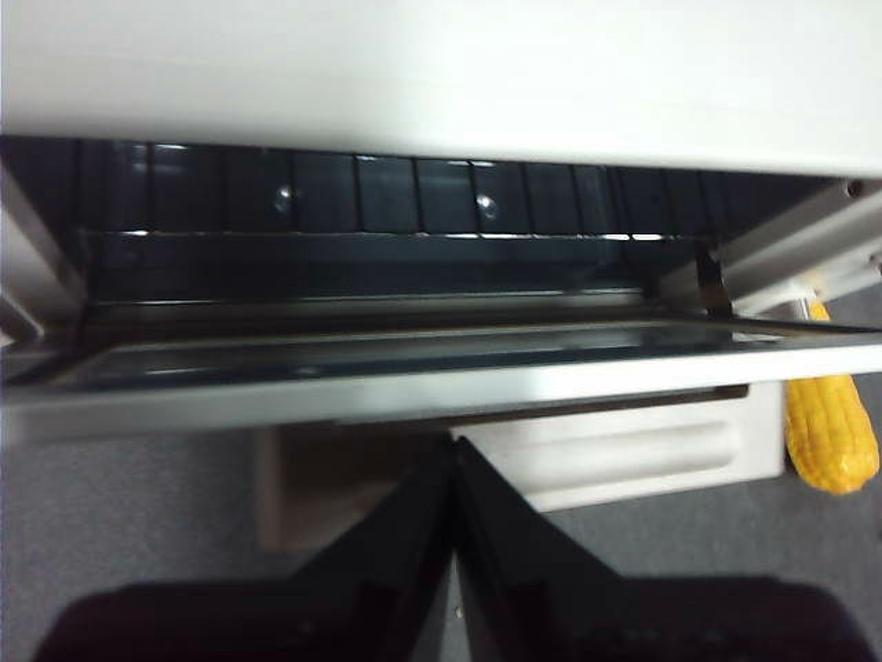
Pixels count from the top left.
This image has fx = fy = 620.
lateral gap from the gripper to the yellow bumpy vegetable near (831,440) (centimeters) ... right by 20.6
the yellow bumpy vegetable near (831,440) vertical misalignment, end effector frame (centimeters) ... down by 10.5
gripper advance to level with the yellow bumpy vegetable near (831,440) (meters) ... 0.196
